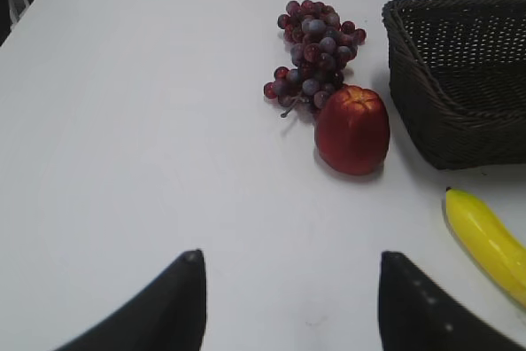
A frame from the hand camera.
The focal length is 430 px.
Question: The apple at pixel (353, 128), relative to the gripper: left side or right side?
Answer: right

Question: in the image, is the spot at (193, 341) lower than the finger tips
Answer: yes

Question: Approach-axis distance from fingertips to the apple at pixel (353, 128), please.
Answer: approx. 28.8 cm

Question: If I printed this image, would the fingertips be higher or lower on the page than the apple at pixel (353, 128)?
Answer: lower

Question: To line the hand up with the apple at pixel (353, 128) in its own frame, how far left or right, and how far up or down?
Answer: 5.9 cm right, 3.4 cm down

